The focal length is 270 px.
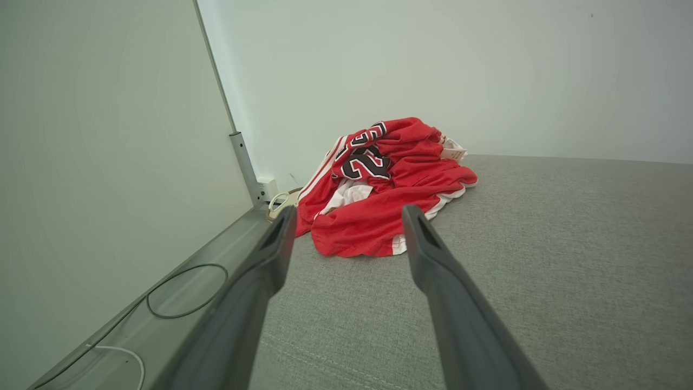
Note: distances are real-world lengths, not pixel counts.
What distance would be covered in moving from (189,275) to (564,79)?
1.13 m

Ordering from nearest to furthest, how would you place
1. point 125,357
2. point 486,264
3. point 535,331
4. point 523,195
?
1. point 535,331
2. point 486,264
3. point 523,195
4. point 125,357

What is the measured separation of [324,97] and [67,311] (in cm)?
83.1

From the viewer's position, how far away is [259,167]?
1.04m

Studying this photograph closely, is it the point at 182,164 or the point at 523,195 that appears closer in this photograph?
the point at 523,195

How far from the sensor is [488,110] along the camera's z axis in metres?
0.62

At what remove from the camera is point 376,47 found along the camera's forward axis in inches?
26.41

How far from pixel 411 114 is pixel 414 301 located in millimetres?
581

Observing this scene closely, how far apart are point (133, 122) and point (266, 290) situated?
0.79 m

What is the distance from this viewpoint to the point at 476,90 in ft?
2.02

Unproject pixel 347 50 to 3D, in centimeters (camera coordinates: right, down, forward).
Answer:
(0.7, -42.6, 70.3)

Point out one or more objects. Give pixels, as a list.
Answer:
- garment [384,190]

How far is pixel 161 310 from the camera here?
71.8 centimetres

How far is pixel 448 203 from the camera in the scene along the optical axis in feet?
1.16

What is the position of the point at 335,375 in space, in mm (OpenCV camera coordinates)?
(-8, 146, 221)

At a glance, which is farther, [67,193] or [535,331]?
[67,193]

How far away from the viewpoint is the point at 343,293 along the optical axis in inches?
10.80

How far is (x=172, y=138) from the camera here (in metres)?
0.72
